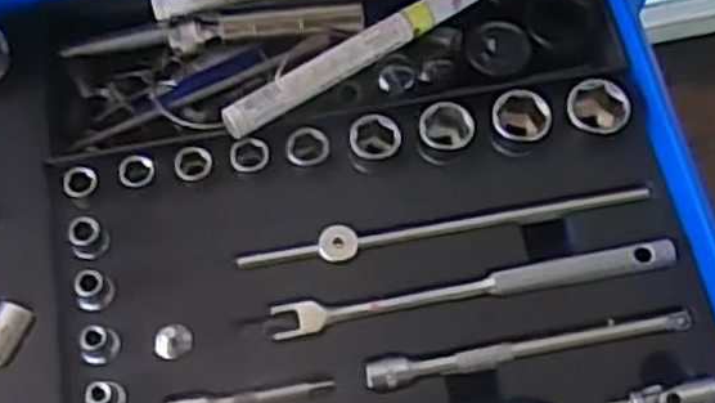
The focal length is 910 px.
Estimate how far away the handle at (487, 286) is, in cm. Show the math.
Endpoints: (271, 320), (674, 243)
Physical size ~ 18.3 cm
Apparent size = sqrt((674 - 271)**2 + (320 - 243)**2) = 410 px
Distance from the camera = focal length * physical size / apparent size = 910 * 18.3 / 410 = 40.6 cm
